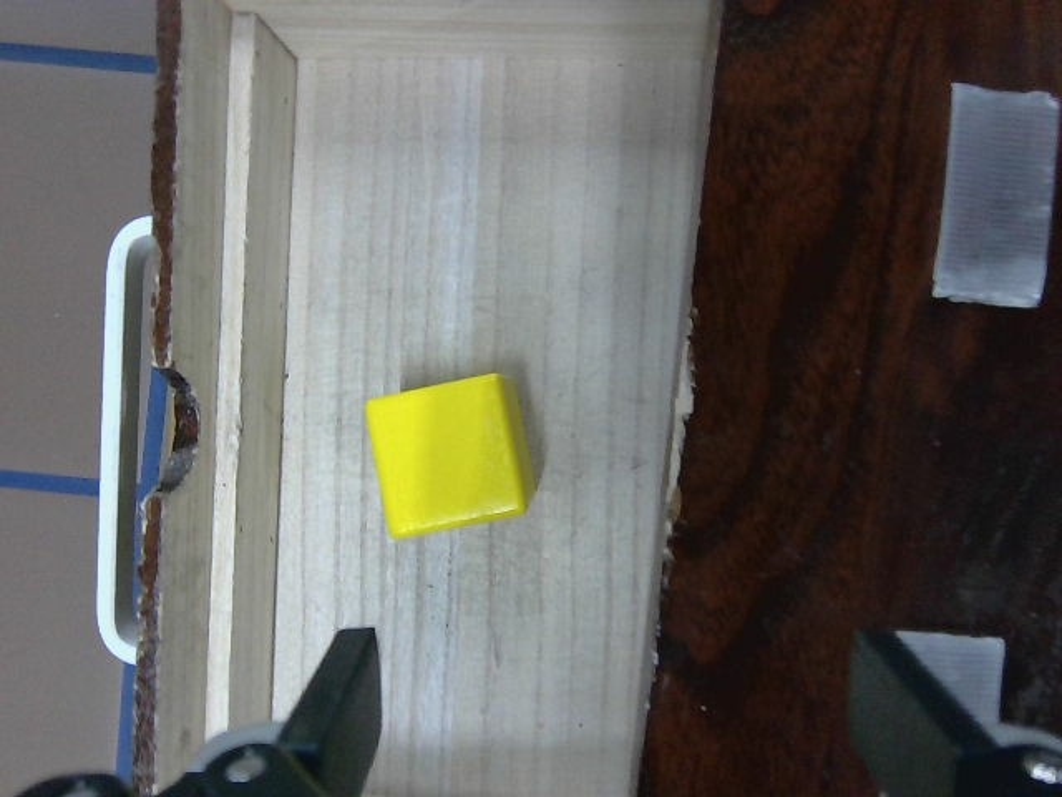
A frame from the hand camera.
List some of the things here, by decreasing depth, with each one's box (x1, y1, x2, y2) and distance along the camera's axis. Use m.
1. wooden drawer: [153, 0, 717, 795]; 0.315 m
2. yellow cube: [365, 374, 534, 538]; 0.269 m
3. silver tape piece: [933, 83, 1059, 307]; 0.222 m

